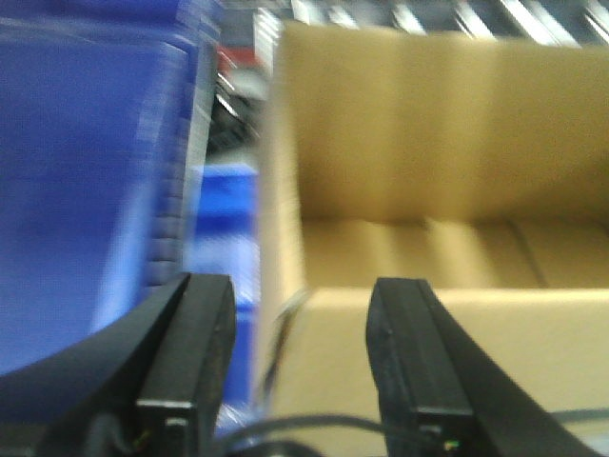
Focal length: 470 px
Depth to the box at (x=447, y=190), please. [cm] Number only. 51.2
Depth to the spot at (x=328, y=143), please. [cm] Number only. 46.7
Depth to the spot at (x=506, y=97), please. [cm] Number only. 44.8
Depth to the spot at (x=390, y=297), please. [cm] Number only. 10.5
Depth to the spot at (x=447, y=350), please. [cm] Number only. 8.8
